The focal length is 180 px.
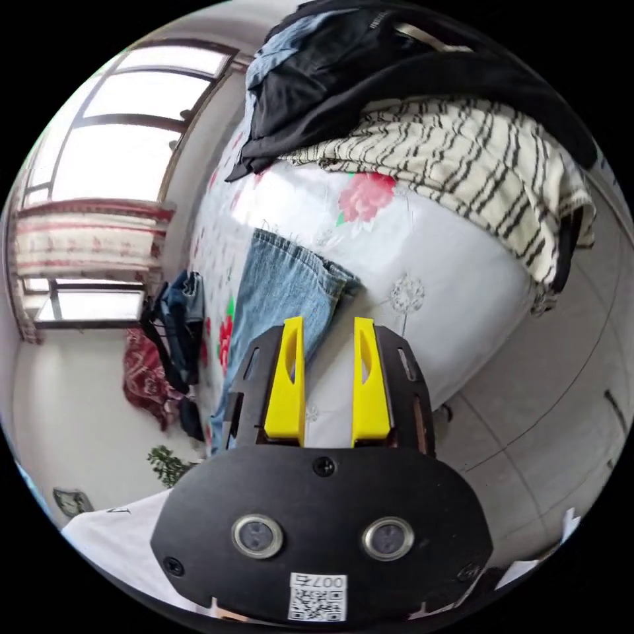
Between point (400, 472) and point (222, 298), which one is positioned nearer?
point (400, 472)

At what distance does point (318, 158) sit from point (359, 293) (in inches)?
8.18

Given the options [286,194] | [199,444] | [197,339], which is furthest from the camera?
[199,444]

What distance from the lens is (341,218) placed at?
189 mm

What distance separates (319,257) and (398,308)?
11.1 cm

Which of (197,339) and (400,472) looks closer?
(400,472)

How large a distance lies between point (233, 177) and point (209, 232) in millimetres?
292

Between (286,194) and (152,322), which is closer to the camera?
(286,194)

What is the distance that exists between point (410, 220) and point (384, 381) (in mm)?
137

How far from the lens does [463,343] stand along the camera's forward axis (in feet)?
0.354

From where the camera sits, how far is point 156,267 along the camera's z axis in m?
1.224

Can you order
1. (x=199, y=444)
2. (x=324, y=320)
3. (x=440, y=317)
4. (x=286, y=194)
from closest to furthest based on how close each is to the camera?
1. (x=440, y=317)
2. (x=324, y=320)
3. (x=286, y=194)
4. (x=199, y=444)

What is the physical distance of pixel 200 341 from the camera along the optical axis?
71.2 cm

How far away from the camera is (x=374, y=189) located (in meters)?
0.158

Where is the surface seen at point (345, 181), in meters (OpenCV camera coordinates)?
(0.031, -0.172, 0.184)

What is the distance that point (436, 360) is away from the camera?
0.121 meters

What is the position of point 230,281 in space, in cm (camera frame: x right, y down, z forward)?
(-22.8, -11.1, 43.3)

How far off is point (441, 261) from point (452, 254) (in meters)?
0.010

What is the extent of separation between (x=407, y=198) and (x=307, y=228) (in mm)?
136

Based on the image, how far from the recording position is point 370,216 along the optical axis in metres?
0.163

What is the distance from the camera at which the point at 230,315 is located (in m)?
0.420

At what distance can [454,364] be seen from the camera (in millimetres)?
112

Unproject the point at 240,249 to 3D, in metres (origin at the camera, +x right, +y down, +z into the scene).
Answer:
(-0.190, -0.179, 0.398)
